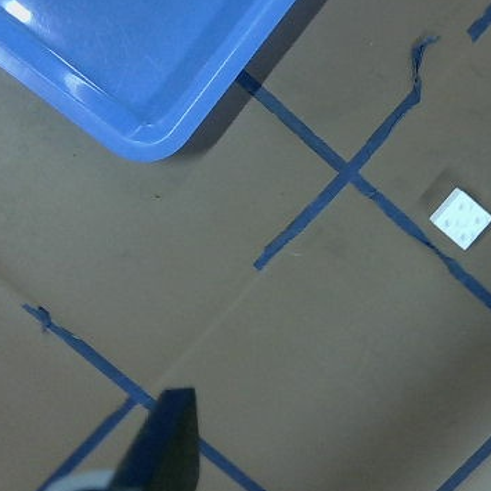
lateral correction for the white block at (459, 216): right
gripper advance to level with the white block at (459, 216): 0.31 m
